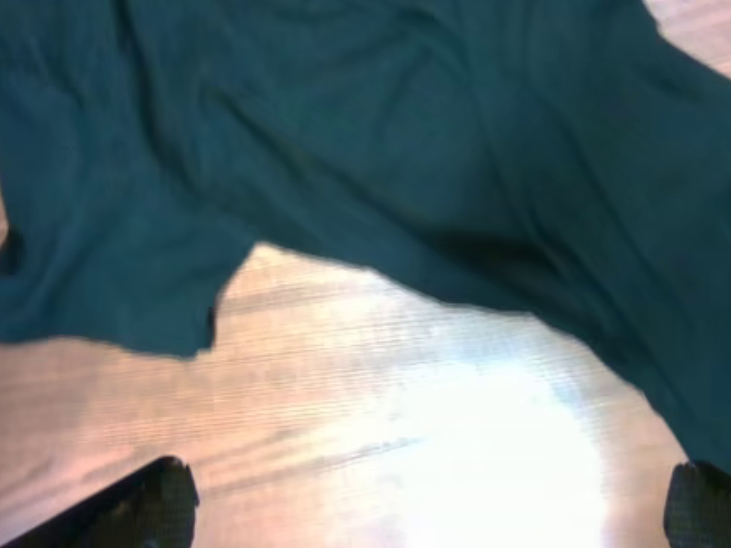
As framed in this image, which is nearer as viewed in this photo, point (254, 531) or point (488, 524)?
point (488, 524)

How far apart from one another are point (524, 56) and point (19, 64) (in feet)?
0.927

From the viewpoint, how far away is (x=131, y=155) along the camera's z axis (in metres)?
0.340

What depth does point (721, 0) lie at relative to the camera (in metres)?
0.254

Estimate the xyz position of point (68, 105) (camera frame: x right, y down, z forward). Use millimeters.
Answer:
(-168, -96, 341)

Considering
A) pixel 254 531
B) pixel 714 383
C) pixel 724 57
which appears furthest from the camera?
pixel 254 531

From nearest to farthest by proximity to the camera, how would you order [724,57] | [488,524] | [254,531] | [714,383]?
[724,57] < [714,383] < [488,524] < [254,531]

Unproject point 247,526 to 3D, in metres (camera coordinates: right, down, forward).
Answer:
(-0.080, 0.173, 0.390)

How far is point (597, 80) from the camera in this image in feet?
0.893

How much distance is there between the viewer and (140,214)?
350 millimetres

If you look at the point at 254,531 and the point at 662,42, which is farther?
the point at 254,531

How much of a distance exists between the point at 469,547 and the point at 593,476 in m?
0.095

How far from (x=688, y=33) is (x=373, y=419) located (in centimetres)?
27.5

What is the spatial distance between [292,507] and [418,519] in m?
0.085

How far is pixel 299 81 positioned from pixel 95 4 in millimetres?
120

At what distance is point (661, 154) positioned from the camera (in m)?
0.273

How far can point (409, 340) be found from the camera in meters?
0.331

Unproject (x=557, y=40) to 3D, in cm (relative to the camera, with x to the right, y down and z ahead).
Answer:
(9.7, -11.8, 27.3)

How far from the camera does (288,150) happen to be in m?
0.319

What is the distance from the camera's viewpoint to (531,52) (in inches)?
10.92

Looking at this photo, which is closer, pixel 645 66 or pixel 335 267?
pixel 645 66

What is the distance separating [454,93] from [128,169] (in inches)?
7.64

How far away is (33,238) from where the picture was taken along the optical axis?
36.7 centimetres
